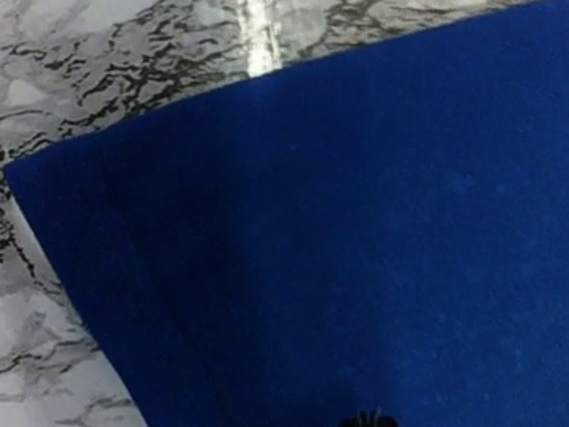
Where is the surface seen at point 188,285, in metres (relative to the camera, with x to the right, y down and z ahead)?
(-0.020, 0.015, 0.107)

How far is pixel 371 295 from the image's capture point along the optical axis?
11.2cm

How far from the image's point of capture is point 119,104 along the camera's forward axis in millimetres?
102

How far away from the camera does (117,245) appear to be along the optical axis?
0.343ft

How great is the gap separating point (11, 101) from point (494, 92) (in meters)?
0.10

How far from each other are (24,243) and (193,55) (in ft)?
0.17

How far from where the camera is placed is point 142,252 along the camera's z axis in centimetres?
10.5

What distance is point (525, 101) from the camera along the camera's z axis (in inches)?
4.38

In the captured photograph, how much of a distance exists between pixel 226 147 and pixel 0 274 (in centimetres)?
5.6

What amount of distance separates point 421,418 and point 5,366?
0.10 metres

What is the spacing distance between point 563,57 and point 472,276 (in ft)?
0.19

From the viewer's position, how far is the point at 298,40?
0.10m

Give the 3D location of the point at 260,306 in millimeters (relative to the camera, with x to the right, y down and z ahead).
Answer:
(-5, 19, 109)

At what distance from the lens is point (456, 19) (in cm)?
10.8

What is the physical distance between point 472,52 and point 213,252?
0.232 ft

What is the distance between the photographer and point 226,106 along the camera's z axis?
0.10 m

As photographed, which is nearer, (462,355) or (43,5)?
(43,5)

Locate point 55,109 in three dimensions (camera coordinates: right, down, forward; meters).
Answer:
(-0.047, -0.020, 0.100)

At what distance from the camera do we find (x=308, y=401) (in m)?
0.11
